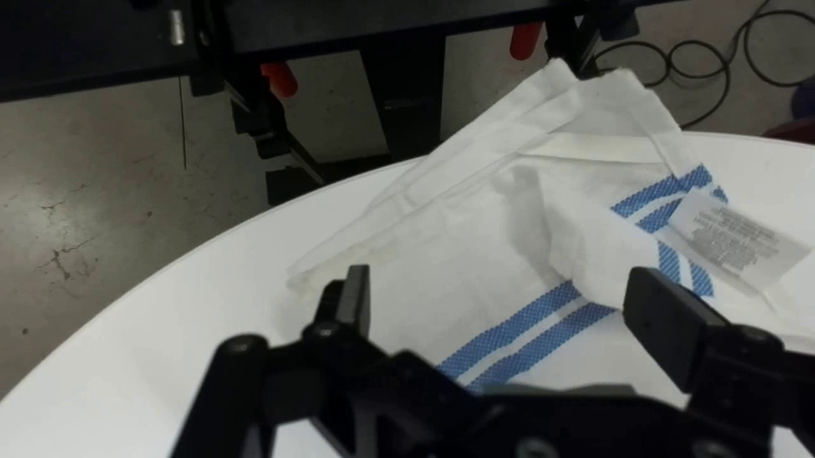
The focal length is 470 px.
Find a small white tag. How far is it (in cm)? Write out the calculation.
Pixel: (745, 247)
Endpoints: (722, 268), (749, 217)
Size in pixels = sqrt((749 - 722)**2 + (268 - 217)**2) = 58 px
Physical size ~ 2.7 cm
Depth = focal length * physical size / size in pixels = 470 * 2.7 / 58 = 21.9 cm
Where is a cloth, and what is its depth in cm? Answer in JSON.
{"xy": [502, 239], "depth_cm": 23.9}
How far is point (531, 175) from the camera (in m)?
0.237
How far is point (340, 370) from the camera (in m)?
0.103
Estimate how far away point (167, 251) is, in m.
1.047
